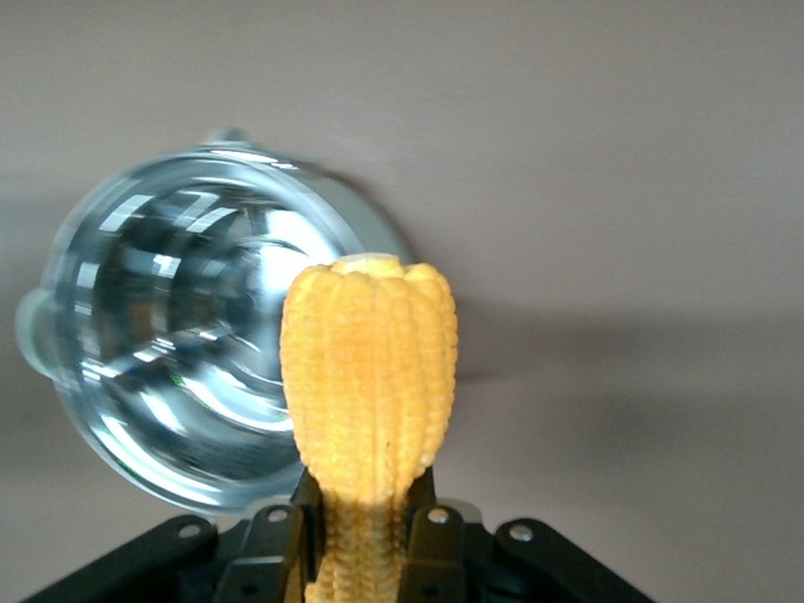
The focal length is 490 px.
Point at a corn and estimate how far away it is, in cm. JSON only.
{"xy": [369, 323], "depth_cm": 12.4}
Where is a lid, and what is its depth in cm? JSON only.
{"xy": [177, 260], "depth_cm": 37.1}
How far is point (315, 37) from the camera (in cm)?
40.8
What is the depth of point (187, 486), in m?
0.355
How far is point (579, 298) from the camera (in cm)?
39.6
